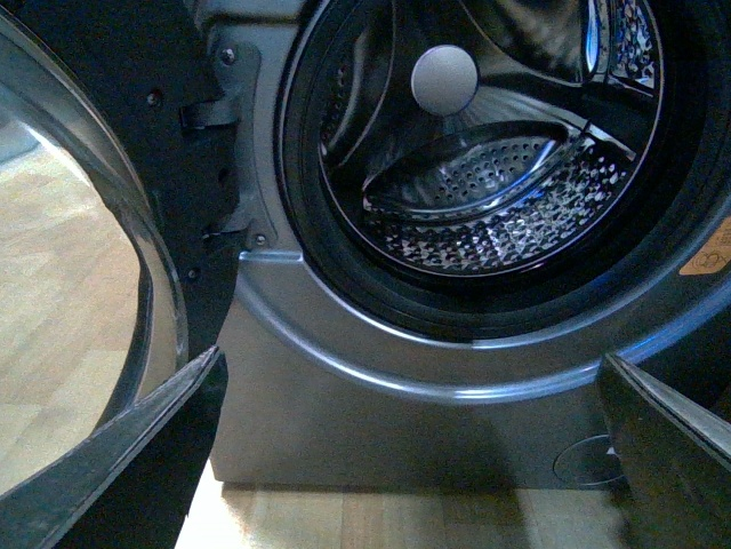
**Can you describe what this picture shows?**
A gripper's two dark jaws face the front of a grey washing machine with its round door open and a shiny metal drum inside, standing on a light wooden floor.

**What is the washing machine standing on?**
The washing machine is standing on a light wooden floor.

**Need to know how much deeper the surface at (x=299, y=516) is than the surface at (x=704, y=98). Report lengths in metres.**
About 0.248 m.

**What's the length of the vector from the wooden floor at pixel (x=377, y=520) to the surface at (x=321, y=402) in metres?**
About 0.207 m.

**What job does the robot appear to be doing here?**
Possibly loading or unloading laundry

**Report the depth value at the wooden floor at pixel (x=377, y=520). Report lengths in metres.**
About 0.594 m.

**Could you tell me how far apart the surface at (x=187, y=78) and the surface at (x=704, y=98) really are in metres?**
About 0.376 m.

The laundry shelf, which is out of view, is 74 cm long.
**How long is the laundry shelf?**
74 cm

